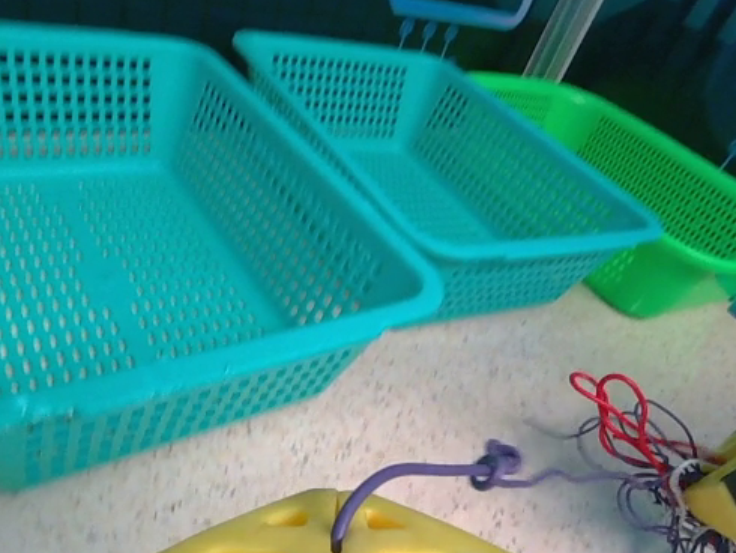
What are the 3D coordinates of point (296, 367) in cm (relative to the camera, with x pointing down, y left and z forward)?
(4.7, 3.7, 29.7)

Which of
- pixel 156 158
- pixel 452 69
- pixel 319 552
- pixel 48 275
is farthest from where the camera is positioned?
pixel 452 69

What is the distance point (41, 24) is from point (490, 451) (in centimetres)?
47.3

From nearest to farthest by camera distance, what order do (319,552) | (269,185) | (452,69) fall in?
1. (319,552)
2. (269,185)
3. (452,69)

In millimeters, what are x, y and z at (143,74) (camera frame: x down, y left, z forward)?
(-166, 185, 476)

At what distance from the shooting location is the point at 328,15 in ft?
2.027

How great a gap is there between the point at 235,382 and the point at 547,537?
209mm

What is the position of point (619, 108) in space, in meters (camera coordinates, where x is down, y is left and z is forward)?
(-0.220, -0.331, 0.803)

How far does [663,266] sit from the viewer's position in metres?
0.521

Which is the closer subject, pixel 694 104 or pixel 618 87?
pixel 694 104

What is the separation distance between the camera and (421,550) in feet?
0.228

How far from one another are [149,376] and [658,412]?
412 mm

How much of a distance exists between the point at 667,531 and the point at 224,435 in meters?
0.283

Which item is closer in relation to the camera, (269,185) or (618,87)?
(269,185)

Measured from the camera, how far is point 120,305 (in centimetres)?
37.0

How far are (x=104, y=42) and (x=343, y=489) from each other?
1.235ft

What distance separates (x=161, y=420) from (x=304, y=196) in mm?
182

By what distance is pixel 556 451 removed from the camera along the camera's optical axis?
1.311ft

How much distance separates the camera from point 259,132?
427 mm

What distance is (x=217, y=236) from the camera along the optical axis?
0.456 meters

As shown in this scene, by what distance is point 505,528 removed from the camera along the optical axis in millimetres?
337

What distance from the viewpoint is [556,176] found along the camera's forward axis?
55.9cm

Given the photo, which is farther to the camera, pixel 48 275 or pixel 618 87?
pixel 618 87
